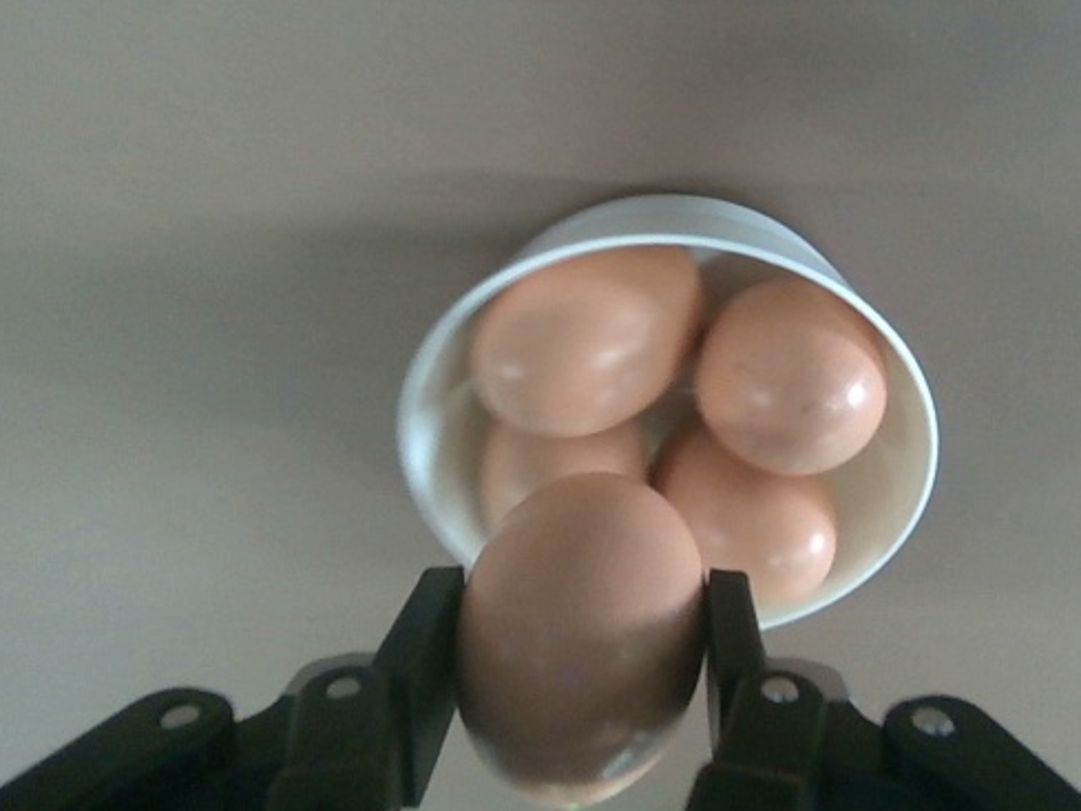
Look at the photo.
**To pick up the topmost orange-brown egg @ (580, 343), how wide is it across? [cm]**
That'd be about 5.1 centimetres.

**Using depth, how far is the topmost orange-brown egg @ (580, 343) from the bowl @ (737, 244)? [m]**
Straight line: 0.037 metres.

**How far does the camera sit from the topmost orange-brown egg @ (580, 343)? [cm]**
17.1 centimetres from the camera.

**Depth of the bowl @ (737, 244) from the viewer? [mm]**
Depth: 168 millimetres.

